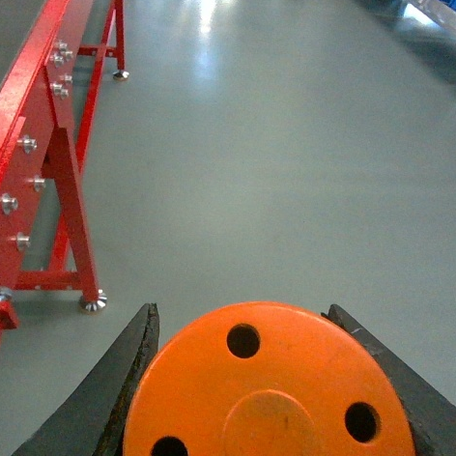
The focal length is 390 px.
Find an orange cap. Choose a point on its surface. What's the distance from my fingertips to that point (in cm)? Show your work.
Where the fingertips would meet: at (235, 319), depth ~ 10.1 cm
Orange cap: at (268, 388), depth ~ 6.2 cm
Forward = object depth - fingertip depth = 6.2 - 10.1 = -3.9 cm
Right of the fingertips ~ 0.2 cm
Down from the fingertips ~ 0.2 cm
Distance = sqrt(forward**2 + right**2 + down**2) = sqrt((-3.9)**2 + 0.2**2 + 0.2**2) = 3.9 cm
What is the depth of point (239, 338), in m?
0.069
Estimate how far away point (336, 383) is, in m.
0.064
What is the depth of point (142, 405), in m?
0.063
